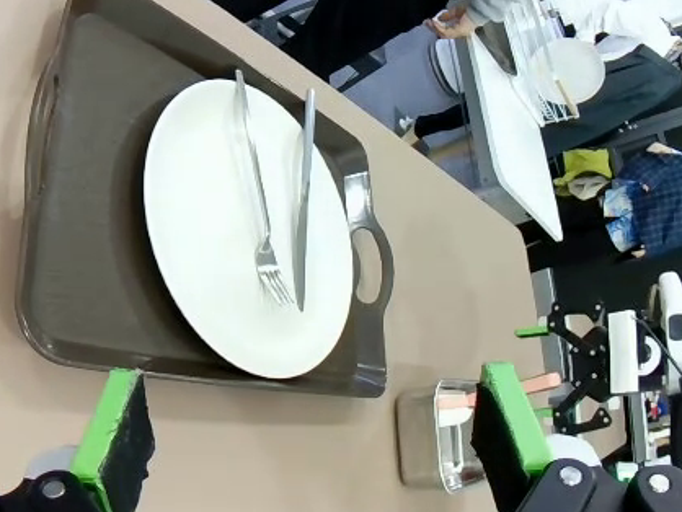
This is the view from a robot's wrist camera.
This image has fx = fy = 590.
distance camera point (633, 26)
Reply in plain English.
From the viewpoint of this photo, point (633, 26) is 2.167m away.
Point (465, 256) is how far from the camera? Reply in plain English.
The camera is separated from point (465, 256) by 0.940m.
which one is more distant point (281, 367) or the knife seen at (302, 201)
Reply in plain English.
Of the pair point (281, 367) and the knife seen at (302, 201), the one farther out is the knife seen at (302, 201).
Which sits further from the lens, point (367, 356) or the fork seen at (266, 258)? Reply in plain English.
Of the fork seen at (266, 258) and point (367, 356), the camera is farther from point (367, 356).
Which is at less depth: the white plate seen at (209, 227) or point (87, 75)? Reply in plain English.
In the comparison between the white plate seen at (209, 227) and point (87, 75), the closer to the camera is point (87, 75).
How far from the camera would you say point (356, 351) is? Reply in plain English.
The distance from the camera to point (356, 351) is 0.595m.
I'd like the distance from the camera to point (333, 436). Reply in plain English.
The camera is separated from point (333, 436) by 0.543m.
